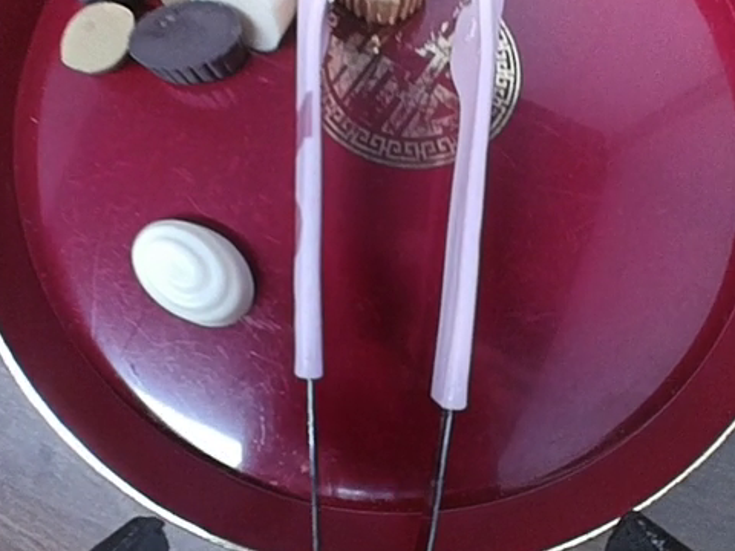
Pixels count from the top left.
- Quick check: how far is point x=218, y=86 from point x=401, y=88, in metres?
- The segment joining point x=218, y=86 and point x=401, y=88 has a length of 0.058 metres.
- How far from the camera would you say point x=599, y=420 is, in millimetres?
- The range from the camera to point x=599, y=420 is 151 millimetres.
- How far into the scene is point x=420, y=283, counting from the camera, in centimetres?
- Along the camera's viewing axis, point x=420, y=283 is 15.2 centimetres out.
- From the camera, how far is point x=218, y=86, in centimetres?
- Measured from the camera, point x=218, y=86 is 15.2 centimetres away.
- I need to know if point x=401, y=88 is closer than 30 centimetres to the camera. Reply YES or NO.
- YES
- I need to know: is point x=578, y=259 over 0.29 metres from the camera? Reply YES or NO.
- NO
